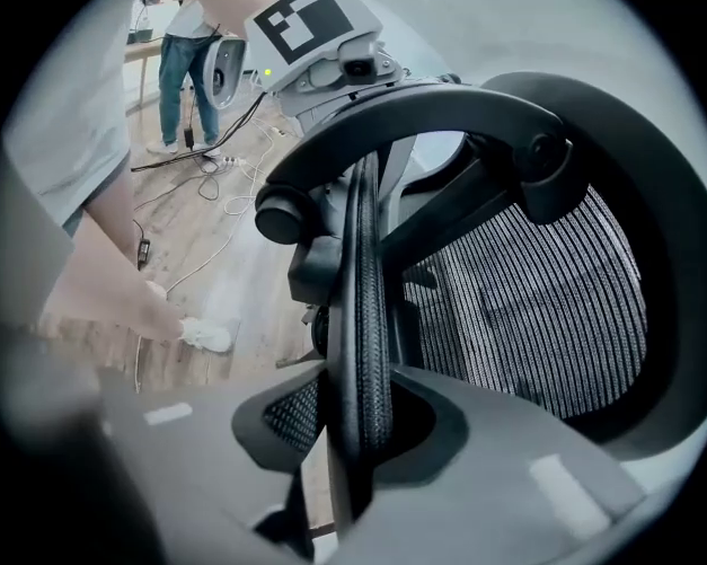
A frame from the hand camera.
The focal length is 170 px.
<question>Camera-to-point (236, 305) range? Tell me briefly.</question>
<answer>78.1 cm.</answer>
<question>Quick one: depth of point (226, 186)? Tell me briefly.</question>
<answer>Close to 93.5 cm.</answer>
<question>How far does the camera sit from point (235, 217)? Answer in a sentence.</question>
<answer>I'd say 92.5 cm.</answer>
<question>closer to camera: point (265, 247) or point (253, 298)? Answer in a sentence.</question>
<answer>The nearer one is point (253, 298).</answer>
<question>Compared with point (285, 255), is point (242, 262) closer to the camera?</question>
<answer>Yes.</answer>
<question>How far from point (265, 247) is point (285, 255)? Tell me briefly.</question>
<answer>About 13.9 cm, straight-line.</answer>
